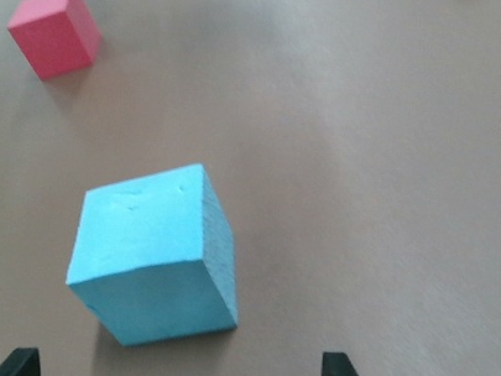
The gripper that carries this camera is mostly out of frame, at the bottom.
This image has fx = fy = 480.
Operator: my fingertips and the blue block @ x=152, y=259, less than 4.1 in apart?
Robot: yep
